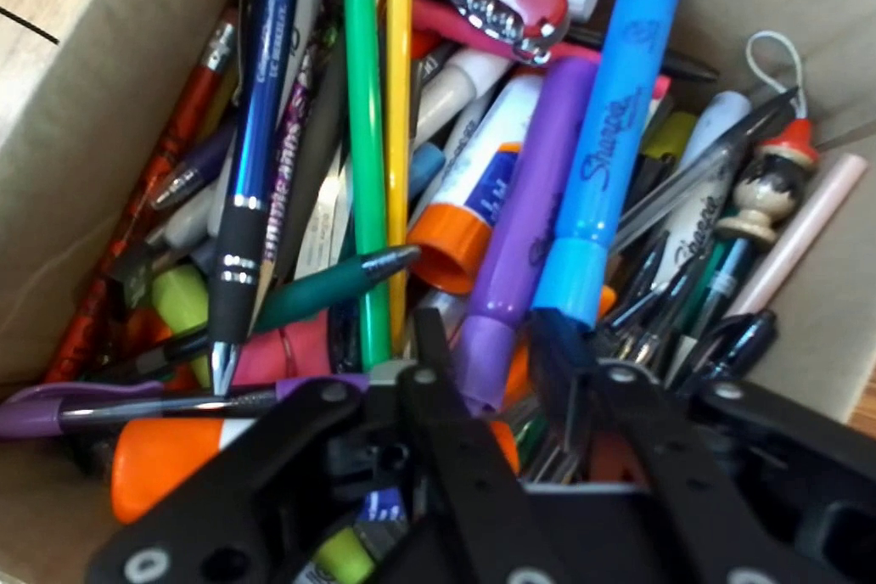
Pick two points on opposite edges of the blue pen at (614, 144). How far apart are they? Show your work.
Real size: about 1.6 cm
Endpoints: (581, 135), (637, 150)
Size in the image = sqrt((637 - 581)^2 + (150 - 135)^2) = 58 px
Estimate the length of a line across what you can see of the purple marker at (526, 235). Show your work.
Real size: about 1.6 cm
Endpoints: (495, 226), (550, 243)
Size in the image = sqrt((550 - 495)^2 + (243 - 226)^2) = 58 px
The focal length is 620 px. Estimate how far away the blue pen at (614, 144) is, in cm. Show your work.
Distance = focal length * real size / size in the image = 620 * 1.6 / 58 = 17.1 cm
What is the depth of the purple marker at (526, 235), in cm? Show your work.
Distance = focal length * real size / size in the image = 620 * 1.6 / 58 = 17.1 cm
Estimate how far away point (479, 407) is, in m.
0.165
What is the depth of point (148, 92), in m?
0.172
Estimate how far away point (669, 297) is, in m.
0.194
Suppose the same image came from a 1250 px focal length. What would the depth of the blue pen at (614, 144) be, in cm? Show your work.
Distance = focal length * real size / size in the image = 1250 * 1.6 / 58 = 34.5 cm
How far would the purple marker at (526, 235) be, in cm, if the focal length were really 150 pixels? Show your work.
Distance = focal length * real size / size in the image = 150 * 1.6 / 58 = 4.1 cm
